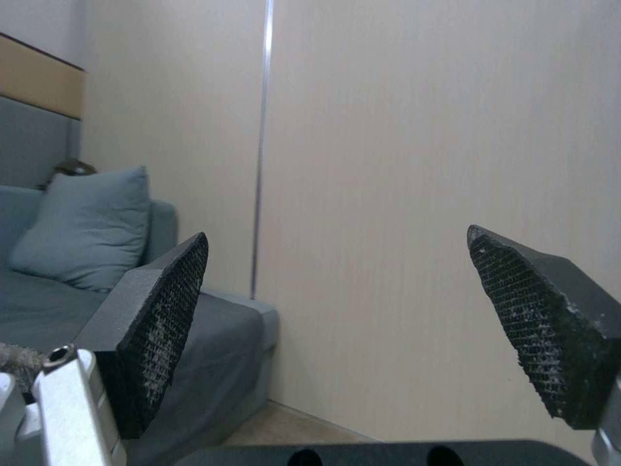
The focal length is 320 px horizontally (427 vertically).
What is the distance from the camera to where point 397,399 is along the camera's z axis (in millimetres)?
1029

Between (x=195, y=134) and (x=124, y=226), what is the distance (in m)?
0.40

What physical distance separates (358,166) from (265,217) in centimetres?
36.9

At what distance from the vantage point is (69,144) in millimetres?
1474

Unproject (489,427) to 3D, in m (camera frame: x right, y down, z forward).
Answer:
(0.529, 0.435, 0.943)

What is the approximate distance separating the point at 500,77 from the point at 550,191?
0.28 m

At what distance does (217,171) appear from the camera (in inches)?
48.34

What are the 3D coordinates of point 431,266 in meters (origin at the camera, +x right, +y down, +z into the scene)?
(0.372, 0.076, 0.988)

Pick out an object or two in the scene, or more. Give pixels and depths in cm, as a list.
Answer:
- beige wall (420,194): 99.5 cm

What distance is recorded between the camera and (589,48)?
0.85 metres

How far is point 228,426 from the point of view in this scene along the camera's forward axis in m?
1.01

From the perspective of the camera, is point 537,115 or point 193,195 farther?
point 193,195

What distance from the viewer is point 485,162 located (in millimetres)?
935

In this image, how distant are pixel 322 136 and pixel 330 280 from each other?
37.4cm

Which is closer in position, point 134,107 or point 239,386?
point 239,386

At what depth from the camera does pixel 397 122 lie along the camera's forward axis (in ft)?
3.32

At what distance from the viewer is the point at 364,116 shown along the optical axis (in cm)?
104.6
